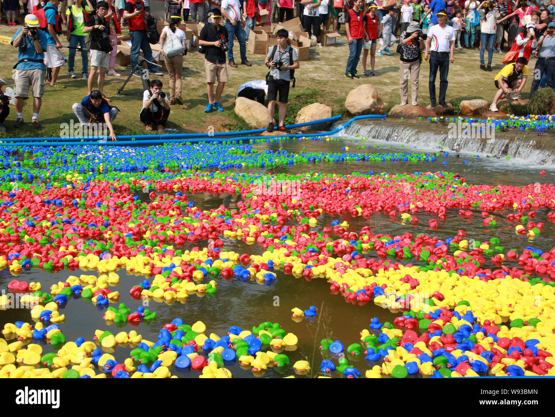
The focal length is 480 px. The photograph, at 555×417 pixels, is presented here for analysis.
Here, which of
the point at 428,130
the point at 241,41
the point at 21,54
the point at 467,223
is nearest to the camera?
the point at 467,223

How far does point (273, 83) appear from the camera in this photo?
1232cm

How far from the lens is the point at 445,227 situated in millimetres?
6444

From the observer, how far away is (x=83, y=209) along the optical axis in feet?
22.7

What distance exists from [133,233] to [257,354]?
298cm

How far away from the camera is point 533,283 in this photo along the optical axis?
184 inches

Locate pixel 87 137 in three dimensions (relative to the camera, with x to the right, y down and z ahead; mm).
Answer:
(-4399, -1650, 11103)

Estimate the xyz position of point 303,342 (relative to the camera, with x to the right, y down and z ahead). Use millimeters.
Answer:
(203, 1055, 3780)

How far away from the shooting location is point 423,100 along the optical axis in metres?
15.9

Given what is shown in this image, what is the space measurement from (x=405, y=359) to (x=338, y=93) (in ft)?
45.6

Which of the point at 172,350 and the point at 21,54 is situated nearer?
the point at 172,350

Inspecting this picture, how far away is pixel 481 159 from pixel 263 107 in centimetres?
619

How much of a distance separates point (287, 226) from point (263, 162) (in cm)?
409

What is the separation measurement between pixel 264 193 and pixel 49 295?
4011 millimetres

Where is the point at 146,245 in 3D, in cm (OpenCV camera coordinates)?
(-153, 43, 558)

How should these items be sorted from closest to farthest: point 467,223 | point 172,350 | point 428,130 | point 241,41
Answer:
point 172,350 → point 467,223 → point 428,130 → point 241,41

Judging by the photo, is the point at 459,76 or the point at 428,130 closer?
the point at 428,130

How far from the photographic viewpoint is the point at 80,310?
426 cm

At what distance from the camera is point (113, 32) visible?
1673cm

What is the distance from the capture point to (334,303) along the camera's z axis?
442cm

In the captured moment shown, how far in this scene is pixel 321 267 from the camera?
5016mm

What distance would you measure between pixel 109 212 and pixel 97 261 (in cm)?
159
